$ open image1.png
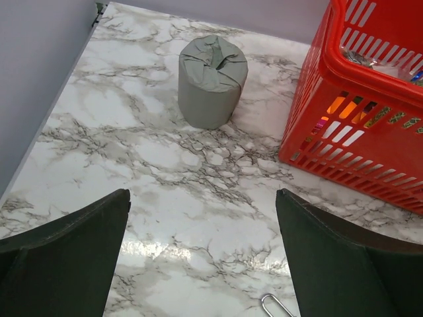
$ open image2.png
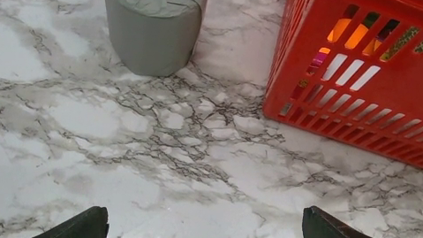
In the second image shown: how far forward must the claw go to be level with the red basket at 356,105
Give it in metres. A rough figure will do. Roughly 0.19 m ahead of the tips.
